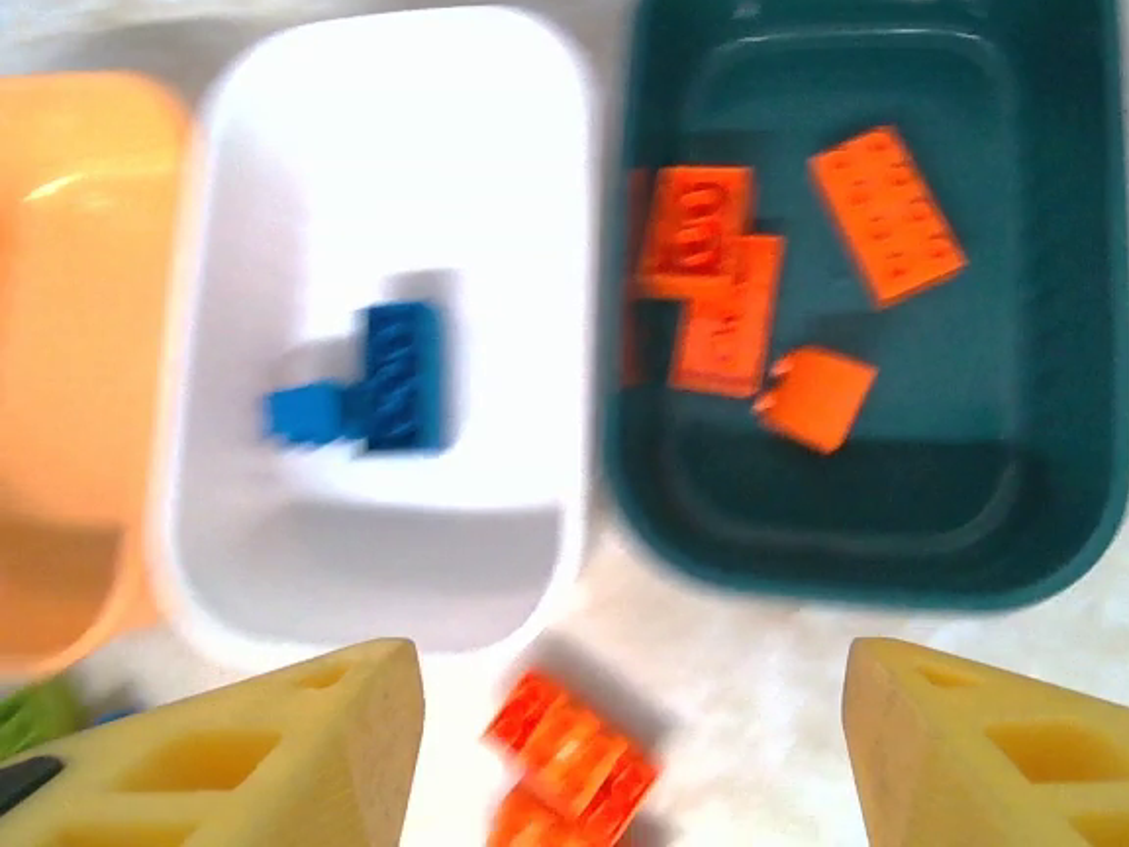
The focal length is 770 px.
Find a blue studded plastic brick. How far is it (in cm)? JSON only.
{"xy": [402, 414], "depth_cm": 31.9}
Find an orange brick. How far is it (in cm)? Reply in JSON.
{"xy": [898, 238], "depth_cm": 29.5}
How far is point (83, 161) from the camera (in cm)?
37.8
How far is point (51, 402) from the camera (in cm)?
37.6
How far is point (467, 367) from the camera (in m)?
0.34
